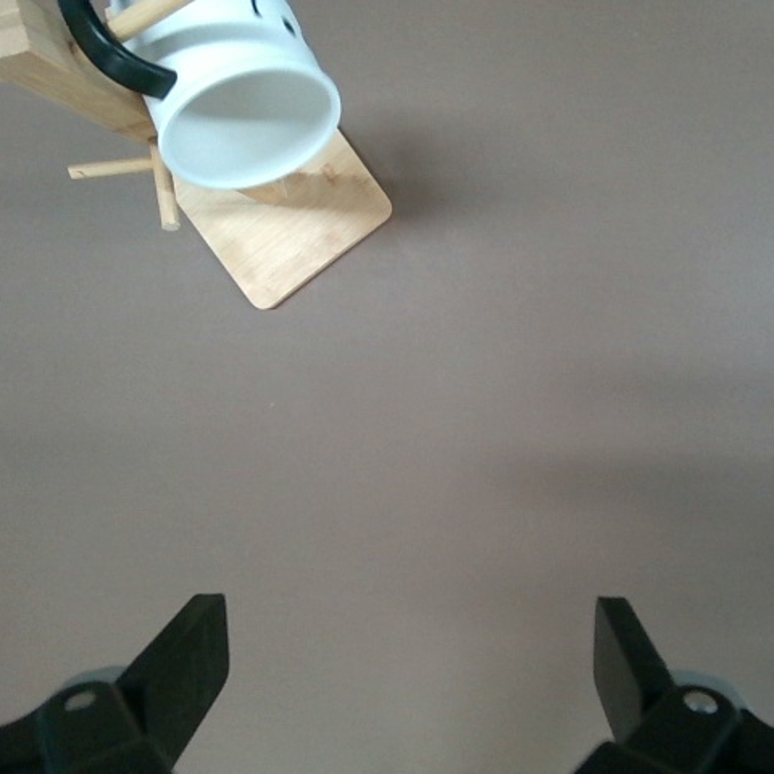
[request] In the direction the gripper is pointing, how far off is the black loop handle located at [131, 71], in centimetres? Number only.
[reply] 11.5
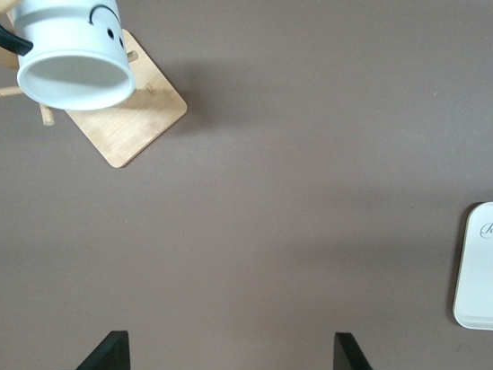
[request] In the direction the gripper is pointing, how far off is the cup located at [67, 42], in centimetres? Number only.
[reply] 11.6
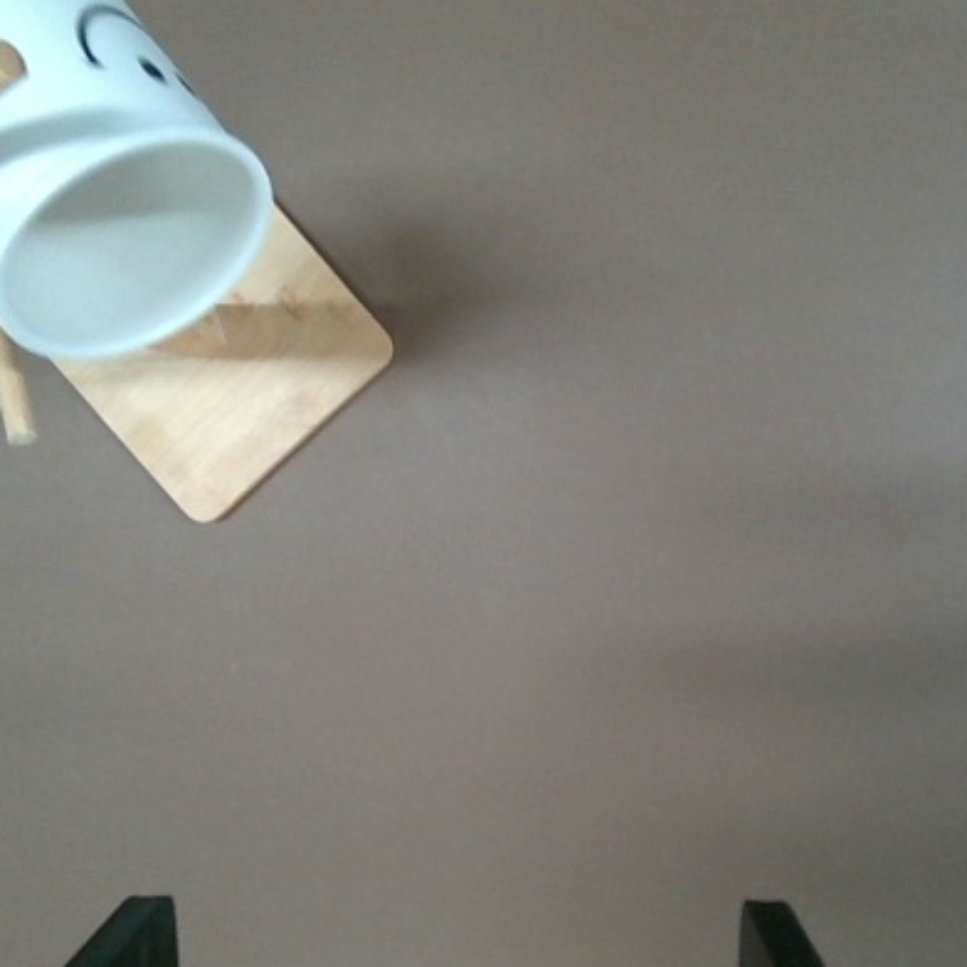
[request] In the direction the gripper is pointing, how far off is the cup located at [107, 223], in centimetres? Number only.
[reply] 13.6
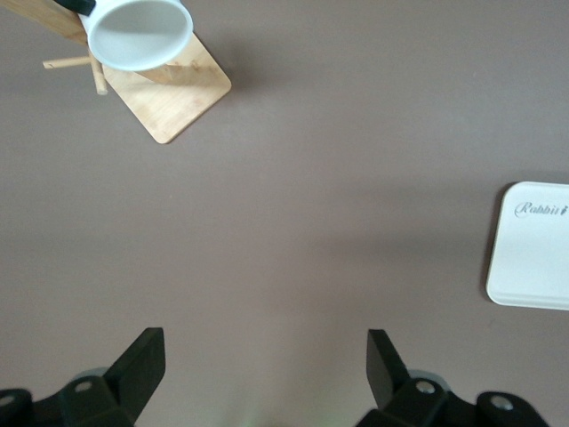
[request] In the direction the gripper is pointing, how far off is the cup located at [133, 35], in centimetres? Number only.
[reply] 16.0
